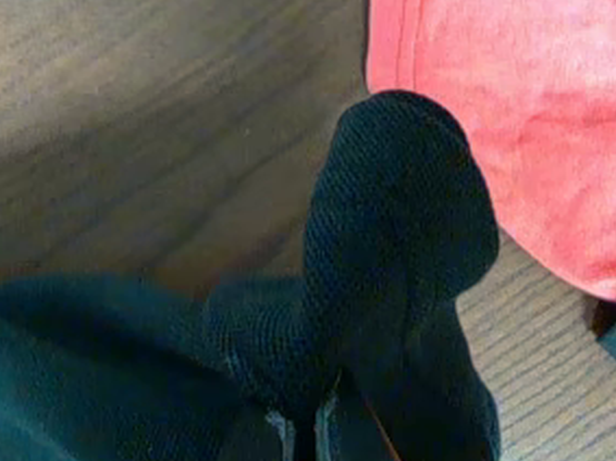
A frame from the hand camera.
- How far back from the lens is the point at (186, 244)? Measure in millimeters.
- 250 millimeters.
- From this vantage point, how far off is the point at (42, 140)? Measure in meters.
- 0.255 meters.
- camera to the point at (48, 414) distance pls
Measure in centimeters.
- 21.7 centimeters.
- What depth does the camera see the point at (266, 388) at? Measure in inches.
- 3.4 inches.
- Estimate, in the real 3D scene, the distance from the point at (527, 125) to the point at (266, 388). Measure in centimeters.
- 17.7 centimeters.
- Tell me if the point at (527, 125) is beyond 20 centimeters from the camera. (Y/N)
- Y.
